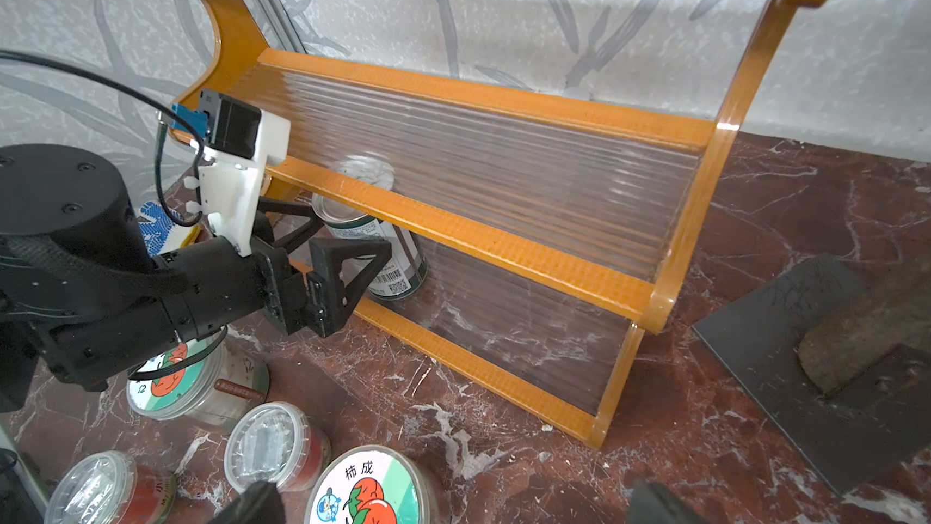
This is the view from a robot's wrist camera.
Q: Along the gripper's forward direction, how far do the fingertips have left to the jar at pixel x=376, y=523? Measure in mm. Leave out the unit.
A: 86
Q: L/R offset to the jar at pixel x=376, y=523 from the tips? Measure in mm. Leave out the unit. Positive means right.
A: -51
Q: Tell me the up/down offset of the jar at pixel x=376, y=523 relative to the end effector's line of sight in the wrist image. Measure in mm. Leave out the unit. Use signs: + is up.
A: -146
